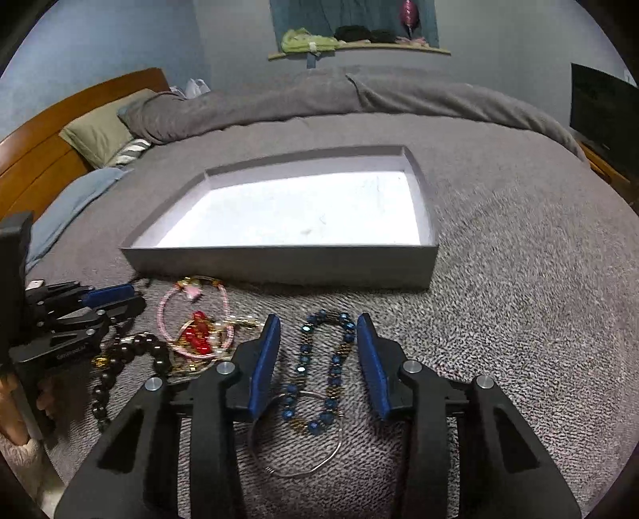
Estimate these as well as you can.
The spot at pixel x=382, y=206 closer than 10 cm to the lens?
No

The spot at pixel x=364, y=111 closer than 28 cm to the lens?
No

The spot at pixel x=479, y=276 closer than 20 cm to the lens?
Yes

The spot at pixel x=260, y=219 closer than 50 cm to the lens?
Yes

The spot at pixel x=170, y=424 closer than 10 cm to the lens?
Yes

